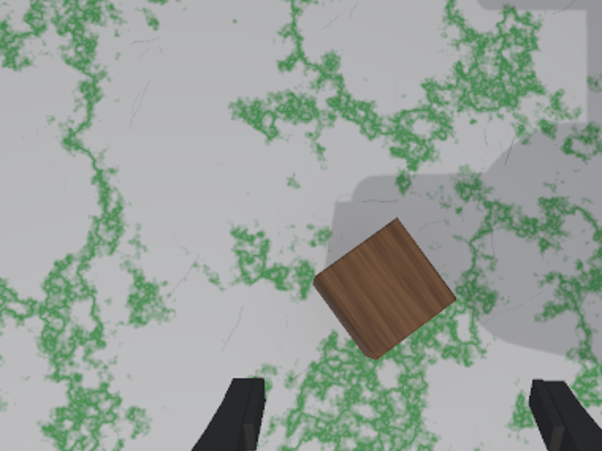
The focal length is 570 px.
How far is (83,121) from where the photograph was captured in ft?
0.70

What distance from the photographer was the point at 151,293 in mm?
203

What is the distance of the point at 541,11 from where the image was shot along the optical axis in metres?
0.22

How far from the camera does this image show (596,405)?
19.6cm

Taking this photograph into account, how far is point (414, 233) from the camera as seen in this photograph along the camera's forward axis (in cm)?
20.7

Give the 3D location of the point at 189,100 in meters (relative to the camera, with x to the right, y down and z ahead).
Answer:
(-0.040, -0.045, 0.216)

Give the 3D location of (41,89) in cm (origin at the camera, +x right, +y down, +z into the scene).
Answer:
(-9.1, -4.8, 21.6)

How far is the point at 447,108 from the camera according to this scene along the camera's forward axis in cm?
21.6

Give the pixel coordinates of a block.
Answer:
(384, 290)

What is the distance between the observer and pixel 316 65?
0.22m

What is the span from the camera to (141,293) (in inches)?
8.00

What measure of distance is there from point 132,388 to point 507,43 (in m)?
0.19
